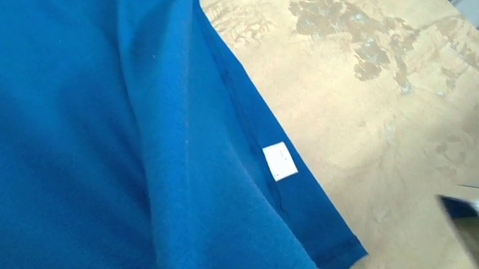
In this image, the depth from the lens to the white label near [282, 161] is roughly 31 cm.
